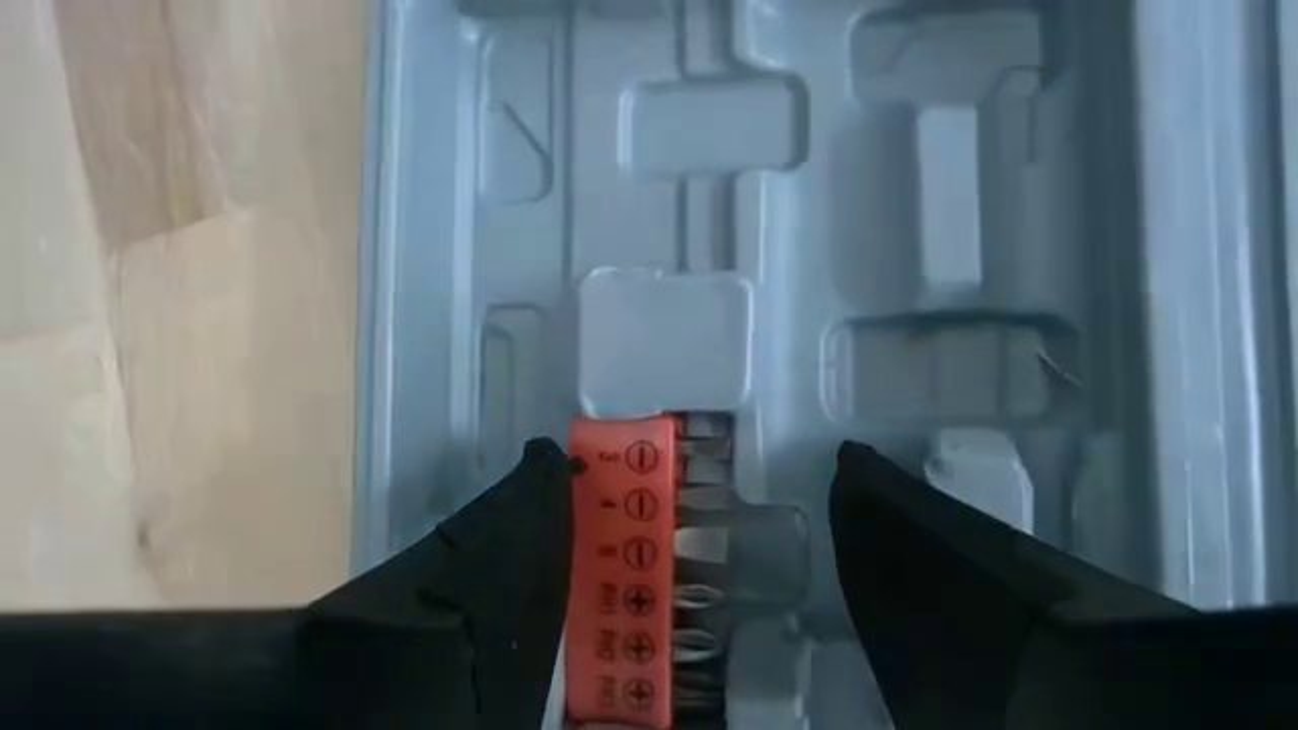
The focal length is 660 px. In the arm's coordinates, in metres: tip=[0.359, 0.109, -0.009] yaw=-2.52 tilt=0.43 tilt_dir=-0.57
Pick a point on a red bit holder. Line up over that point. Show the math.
Red bit holder: pixel (623, 589)
Spot straight below the gripper: (712, 479)
Error right in the image ≈ -0.012 m
Error up in the image ≈ -0.015 m
Image right, in the arm's axes = (cos(yaw), sin(yaw)) = (cos(-2.52), sin(-2.52)) = (-0.813, -0.582)
Image up, in the arm's axes = (-sin(yaw), cos(yaw)) = (0.582, -0.813)
Move = error right · image right + error up · image up = -0.012 · (-0.813, -0.582) + (-0.015) · (0.582, -0.813) = (0.001, 0.019) m
New position = tip + move = (0.359, 0.109) + (0.001, 0.019) = (0.360, 0.128) m
Length of the move = √(0.001² + 0.019²) = 0.019 m
Lined up before moving (within 0.02 m)? 0.019 < 0.02, so yes
